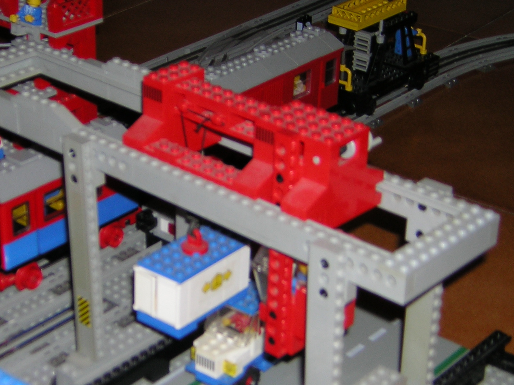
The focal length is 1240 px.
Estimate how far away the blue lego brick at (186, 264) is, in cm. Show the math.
Edge pixels: (137, 264), (244, 244)
Actual span ≈ 6.3 cm
Span in pixels = √((244 - 137)² + (264 - 244)²) = 109 px
Depth = focal length · actual span / span in pixels = 1240 · 6.3 / 109 = 71.7 cm
